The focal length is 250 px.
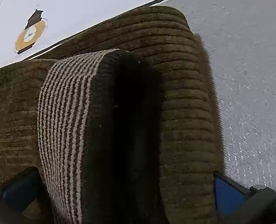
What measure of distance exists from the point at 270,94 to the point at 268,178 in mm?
64

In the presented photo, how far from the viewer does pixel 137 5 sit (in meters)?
0.28

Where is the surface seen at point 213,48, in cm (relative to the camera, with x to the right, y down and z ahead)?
(6.7, -5.7, 21.5)

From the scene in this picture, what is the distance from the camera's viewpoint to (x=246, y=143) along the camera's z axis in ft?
0.57

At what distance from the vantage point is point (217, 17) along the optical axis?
225 millimetres

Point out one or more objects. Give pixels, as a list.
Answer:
- striped waistband (66, 127)

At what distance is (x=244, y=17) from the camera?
212 mm

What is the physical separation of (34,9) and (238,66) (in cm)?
35.3

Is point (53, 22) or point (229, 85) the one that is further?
point (53, 22)

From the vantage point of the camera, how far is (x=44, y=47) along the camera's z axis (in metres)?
0.33

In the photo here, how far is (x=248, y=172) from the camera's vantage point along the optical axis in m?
0.17

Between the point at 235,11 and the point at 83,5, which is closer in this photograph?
the point at 235,11

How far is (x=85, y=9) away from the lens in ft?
1.05

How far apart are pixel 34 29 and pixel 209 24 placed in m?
0.27

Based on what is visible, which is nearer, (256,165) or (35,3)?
(256,165)

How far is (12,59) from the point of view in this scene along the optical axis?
358mm

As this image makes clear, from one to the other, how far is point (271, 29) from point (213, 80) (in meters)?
0.07

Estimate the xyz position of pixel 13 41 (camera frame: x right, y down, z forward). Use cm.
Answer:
(-21.1, -12.1, 38.2)
